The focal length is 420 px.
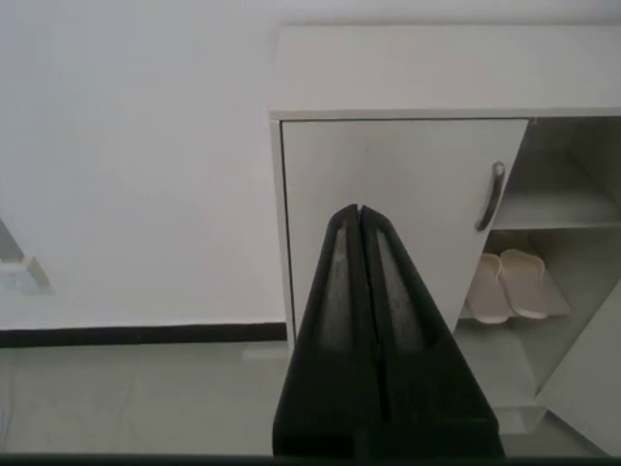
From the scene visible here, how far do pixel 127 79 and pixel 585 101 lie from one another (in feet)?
2.048

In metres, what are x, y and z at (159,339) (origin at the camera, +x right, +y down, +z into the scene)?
(-0.383, 0.272, 1.089)

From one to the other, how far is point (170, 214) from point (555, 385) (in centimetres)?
81.7

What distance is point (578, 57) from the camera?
1.684 ft

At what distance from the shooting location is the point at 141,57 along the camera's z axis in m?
0.650

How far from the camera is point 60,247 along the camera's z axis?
0.893 m

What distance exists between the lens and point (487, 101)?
41.4 cm

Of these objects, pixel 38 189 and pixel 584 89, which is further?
pixel 38 189

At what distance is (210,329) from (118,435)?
30.3cm

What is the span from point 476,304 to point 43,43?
81.1 centimetres

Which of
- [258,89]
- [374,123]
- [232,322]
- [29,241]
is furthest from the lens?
[232,322]

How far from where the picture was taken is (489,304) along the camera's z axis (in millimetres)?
754

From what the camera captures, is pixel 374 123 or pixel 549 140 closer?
pixel 374 123

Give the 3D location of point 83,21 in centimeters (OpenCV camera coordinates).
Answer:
(-32.4, -30.2, 61.8)

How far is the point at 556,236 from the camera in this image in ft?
2.596

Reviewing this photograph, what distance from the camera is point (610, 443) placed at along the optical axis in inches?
29.90

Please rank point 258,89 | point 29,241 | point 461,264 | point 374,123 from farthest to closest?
point 29,241
point 258,89
point 461,264
point 374,123

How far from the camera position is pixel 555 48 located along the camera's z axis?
0.539 m

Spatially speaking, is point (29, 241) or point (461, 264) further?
point (29, 241)

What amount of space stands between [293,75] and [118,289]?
0.731 meters

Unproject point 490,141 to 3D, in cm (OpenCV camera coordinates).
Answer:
(18.5, -9.3, 42.9)

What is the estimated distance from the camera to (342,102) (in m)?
0.406

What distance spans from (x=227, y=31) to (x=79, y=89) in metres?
0.256
